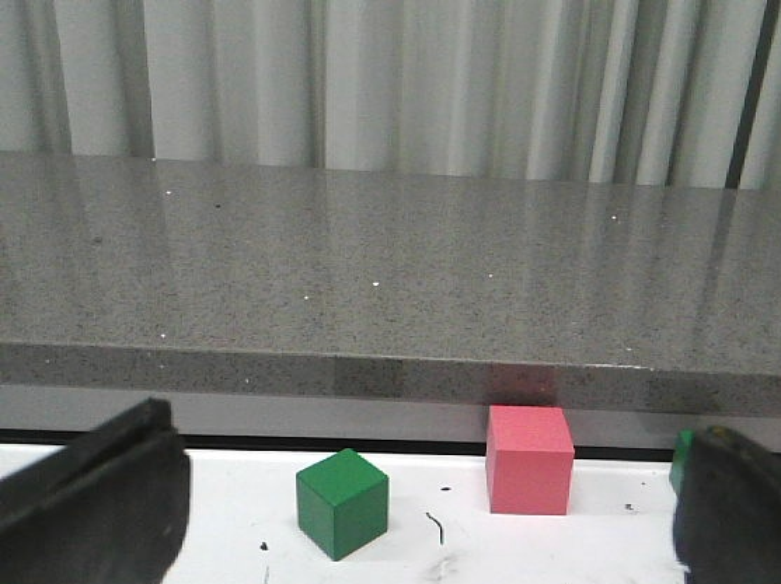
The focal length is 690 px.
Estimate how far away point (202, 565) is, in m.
0.472
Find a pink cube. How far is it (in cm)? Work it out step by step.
Pixel: (527, 440)
Edge pixels: (528, 513), (531, 408)
Span in the image = √((531 − 528)² + (513 − 408)²) = 105 px
Actual span ≈ 8.1 cm
Distance = focal length × actual span / span in the image = 690 × 8.1 / 105 = 53.2 cm
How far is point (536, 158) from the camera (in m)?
1.104
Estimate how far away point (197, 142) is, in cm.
109.8
